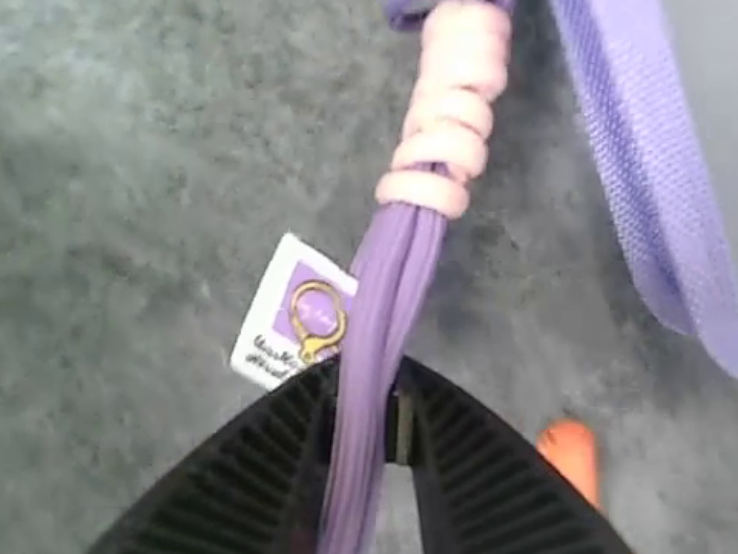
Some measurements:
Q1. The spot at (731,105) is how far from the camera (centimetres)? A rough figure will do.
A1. 14cm

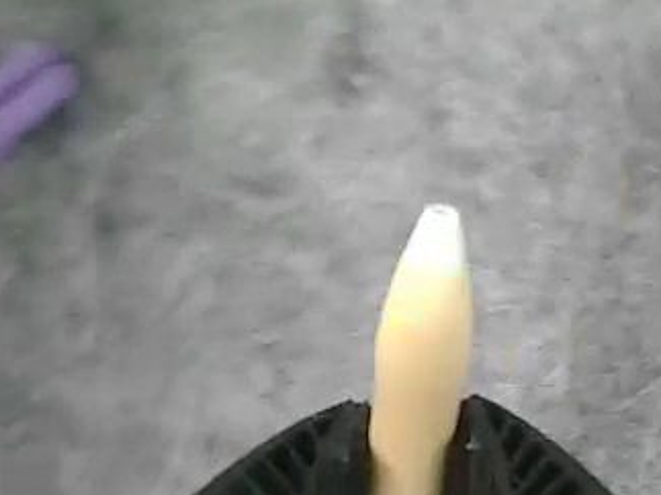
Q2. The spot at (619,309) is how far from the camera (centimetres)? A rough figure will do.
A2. 22cm

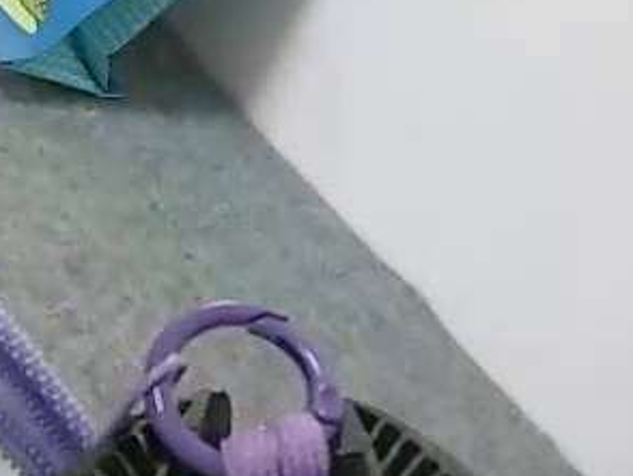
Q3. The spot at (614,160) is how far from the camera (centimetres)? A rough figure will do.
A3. 47cm

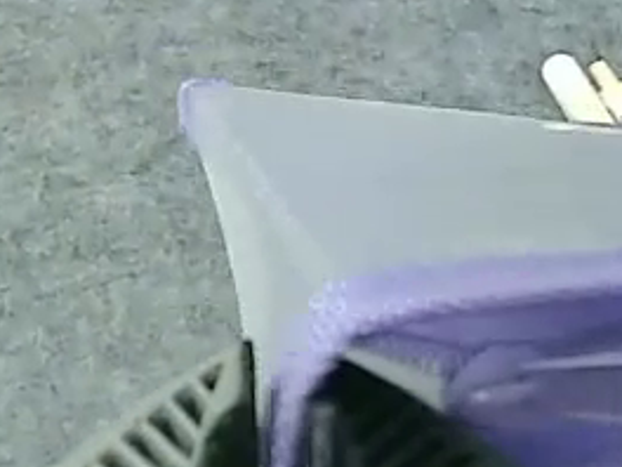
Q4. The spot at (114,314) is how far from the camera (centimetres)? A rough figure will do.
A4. 30cm

